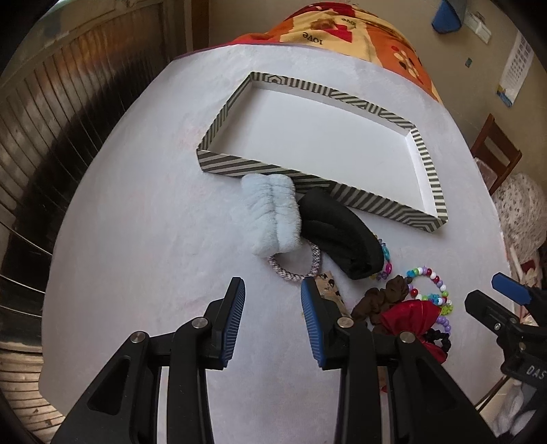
What is the distance between point column 391, row 241 and point column 188, row 328, measured point to point? Report lengths in cm.
23.9 centimetres
Let me know the depth of point column 334, row 404. Report lengths in cm.
14.6 centimetres
What's the range from the camera to point column 303, row 322? Report lengths in cm.
18.0 centimetres
Need the camera-distance difference: point column 324, row 144 minus point column 391, row 241. Report lengths in cm.
5.2 centimetres
